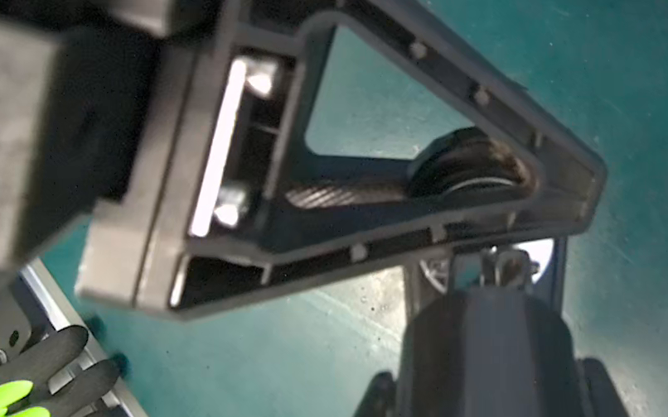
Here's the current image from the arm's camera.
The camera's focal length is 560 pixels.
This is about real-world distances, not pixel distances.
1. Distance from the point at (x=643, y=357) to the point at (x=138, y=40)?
23.0 centimeters
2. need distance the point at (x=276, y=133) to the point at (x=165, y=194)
1.8 centimeters
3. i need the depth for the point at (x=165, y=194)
9.2 centimeters
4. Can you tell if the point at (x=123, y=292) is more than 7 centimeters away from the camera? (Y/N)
Y
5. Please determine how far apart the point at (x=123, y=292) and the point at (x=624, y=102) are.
20.2 centimeters
